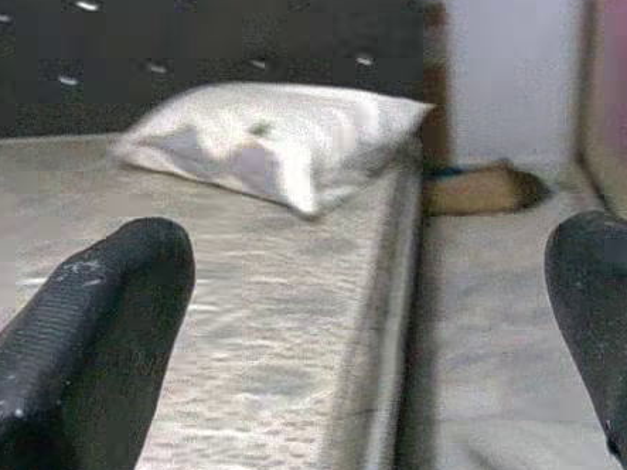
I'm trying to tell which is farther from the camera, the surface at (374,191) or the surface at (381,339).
the surface at (374,191)
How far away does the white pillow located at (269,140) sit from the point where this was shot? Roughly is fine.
1.04 m
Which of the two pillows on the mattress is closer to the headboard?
There is only one pillow.
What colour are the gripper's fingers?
Black
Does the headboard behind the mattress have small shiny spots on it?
Yes, several small shiny spots dot the headboard.
